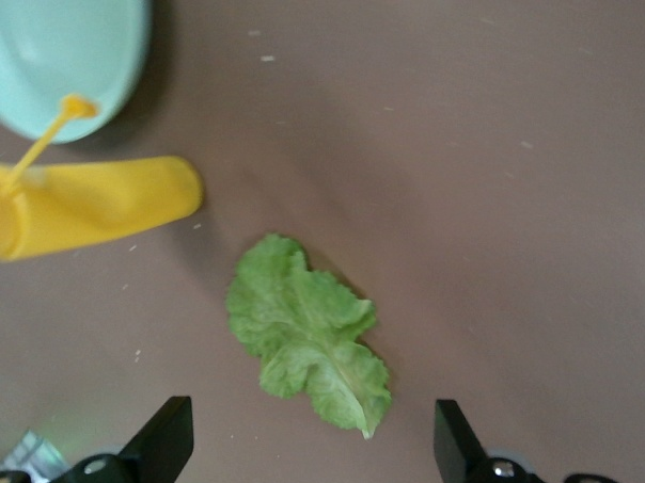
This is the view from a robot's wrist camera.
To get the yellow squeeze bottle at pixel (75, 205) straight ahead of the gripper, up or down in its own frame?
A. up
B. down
A. up
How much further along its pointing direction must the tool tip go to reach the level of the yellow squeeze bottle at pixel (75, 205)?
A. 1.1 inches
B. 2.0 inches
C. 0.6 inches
B. 2.0 inches
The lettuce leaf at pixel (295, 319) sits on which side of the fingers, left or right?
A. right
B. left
B. left
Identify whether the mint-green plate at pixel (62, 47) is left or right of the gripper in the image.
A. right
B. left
B. left
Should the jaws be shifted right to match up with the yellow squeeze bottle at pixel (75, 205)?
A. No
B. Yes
A. No
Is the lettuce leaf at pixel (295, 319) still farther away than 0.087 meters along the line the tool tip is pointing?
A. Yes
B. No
A. Yes
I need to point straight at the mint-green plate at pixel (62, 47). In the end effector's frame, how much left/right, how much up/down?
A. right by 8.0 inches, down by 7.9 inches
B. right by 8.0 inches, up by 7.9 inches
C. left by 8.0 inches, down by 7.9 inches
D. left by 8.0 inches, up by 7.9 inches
D. left by 8.0 inches, up by 7.9 inches
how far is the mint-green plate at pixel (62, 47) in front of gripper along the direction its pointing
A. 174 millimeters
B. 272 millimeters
A. 174 millimeters
